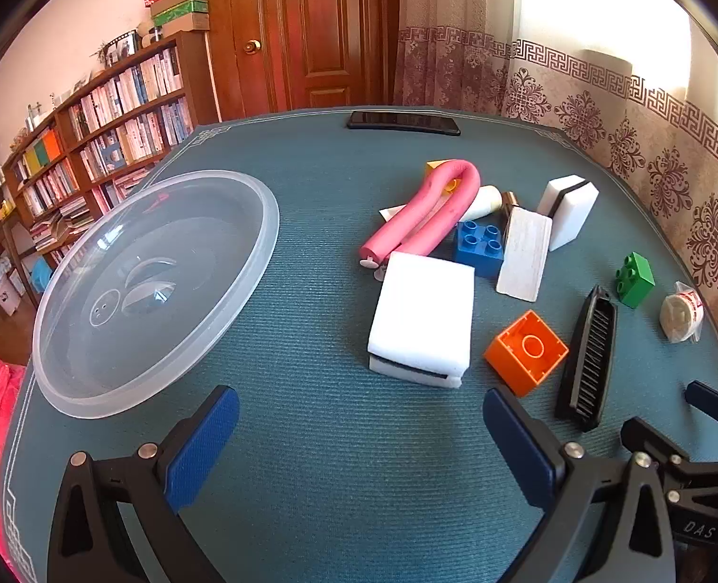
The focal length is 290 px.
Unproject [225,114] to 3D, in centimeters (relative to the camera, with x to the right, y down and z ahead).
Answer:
(-60.9, -81.9, 105.3)

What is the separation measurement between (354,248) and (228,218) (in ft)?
0.37

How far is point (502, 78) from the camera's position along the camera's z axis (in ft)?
1.80

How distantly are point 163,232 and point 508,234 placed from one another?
278mm

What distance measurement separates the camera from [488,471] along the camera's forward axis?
0.10 metres

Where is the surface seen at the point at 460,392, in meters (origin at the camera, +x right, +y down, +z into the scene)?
(0.050, 0.049, 0.130)

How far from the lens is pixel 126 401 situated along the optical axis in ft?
0.30

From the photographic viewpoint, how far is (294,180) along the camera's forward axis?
0.27 m

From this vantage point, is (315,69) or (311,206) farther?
(315,69)

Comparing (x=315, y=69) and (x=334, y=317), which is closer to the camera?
(x=334, y=317)

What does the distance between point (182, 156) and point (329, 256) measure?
37.6 centimetres

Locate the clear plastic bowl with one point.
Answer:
(153, 288)

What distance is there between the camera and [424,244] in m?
0.17

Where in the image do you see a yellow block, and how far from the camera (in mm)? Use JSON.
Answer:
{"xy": [437, 166], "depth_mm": 196}

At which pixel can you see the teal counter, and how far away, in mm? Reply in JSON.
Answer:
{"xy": [318, 454], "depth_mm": 113}

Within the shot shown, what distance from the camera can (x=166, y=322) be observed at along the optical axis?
0.517ft

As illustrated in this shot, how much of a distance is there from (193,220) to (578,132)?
702 millimetres

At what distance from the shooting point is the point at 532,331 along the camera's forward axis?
5.19 inches

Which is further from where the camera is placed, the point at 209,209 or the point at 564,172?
the point at 564,172

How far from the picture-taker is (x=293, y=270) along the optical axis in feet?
0.61
